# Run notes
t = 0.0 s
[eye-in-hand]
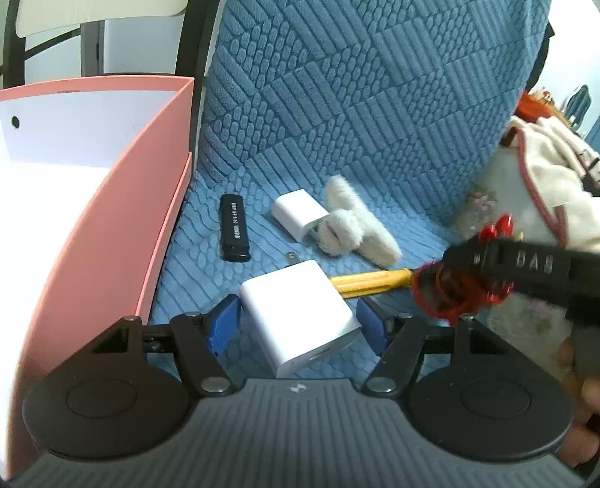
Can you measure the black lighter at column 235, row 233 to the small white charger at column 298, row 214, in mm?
62
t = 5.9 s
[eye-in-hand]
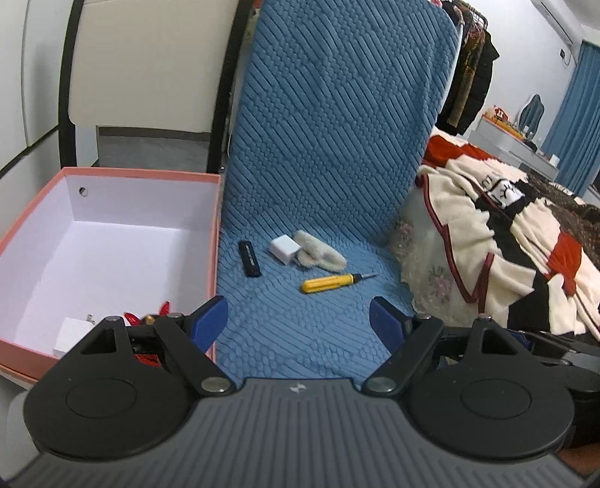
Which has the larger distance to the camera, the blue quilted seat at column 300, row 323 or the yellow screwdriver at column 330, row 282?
yellow screwdriver
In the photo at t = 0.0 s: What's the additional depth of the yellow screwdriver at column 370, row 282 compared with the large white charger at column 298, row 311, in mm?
110
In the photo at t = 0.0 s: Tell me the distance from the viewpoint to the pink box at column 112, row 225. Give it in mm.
111
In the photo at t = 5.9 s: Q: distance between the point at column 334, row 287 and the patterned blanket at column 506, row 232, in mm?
333
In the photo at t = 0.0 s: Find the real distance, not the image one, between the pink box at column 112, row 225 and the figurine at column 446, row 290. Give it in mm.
236
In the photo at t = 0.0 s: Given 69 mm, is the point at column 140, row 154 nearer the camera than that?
no
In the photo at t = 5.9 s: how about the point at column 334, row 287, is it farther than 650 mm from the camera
no
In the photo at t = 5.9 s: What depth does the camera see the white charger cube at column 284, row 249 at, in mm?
488
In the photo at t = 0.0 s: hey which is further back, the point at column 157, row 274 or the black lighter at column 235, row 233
black lighter at column 235, row 233
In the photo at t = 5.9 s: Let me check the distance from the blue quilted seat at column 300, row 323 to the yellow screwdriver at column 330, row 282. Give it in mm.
95
